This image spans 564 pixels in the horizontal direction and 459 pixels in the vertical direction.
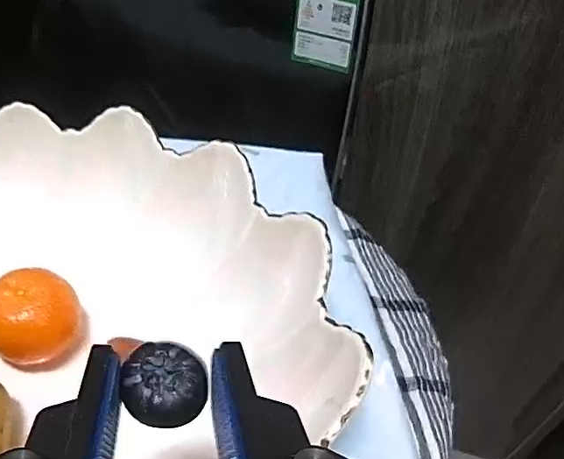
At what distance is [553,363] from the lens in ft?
1.620

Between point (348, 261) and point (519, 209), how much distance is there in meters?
0.195

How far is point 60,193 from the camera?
267 mm

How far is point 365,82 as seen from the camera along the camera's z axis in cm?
38.7

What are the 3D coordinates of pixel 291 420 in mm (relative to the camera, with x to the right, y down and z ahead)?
(3, 35, 97)

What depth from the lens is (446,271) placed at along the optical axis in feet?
1.547

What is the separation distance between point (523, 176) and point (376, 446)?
259mm

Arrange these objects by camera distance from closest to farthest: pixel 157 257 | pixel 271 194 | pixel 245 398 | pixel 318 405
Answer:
pixel 245 398, pixel 318 405, pixel 157 257, pixel 271 194

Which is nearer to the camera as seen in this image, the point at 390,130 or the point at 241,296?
the point at 241,296

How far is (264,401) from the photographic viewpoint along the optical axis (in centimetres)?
10.0

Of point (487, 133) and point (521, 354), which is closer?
point (487, 133)

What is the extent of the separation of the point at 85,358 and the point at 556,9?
349 mm

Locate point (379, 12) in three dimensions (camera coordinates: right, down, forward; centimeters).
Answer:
(7.2, -14.6, 34.8)

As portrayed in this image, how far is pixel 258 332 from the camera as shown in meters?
0.222

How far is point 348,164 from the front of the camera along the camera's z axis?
434mm

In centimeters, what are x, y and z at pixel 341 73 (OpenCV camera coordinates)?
(4.7, -11.3, 38.6)

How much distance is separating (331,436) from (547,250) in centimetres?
33.6

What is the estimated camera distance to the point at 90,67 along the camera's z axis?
45.3 cm

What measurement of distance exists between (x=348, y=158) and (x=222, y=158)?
0.200 metres

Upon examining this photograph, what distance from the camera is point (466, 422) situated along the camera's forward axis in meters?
0.603

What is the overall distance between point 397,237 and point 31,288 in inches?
12.94

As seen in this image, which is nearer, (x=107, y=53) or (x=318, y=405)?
(x=318, y=405)

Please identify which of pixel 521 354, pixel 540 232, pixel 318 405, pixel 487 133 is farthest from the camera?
pixel 521 354
